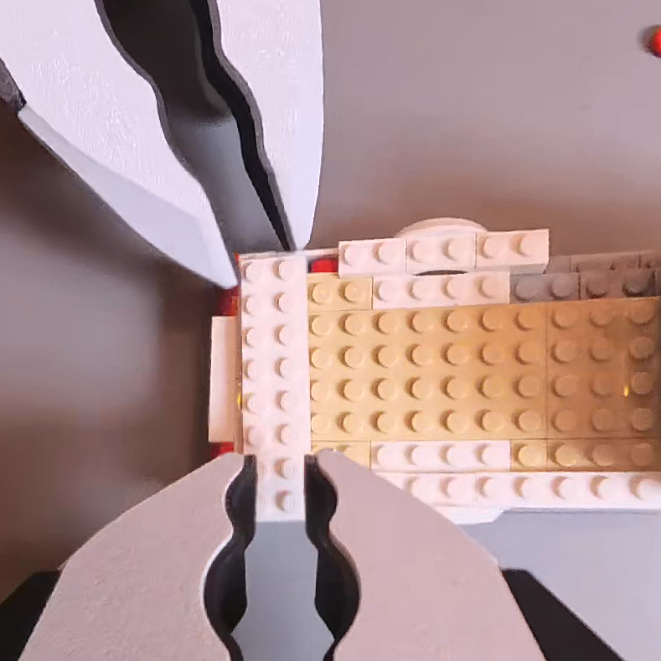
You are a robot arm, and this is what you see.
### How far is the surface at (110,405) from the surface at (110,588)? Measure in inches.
4.5

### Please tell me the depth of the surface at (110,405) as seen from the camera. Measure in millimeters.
192

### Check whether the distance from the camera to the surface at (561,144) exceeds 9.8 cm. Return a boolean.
true

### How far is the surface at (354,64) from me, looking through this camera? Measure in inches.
8.5

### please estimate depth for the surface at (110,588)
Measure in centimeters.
8.4

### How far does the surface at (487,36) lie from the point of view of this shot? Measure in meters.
0.213

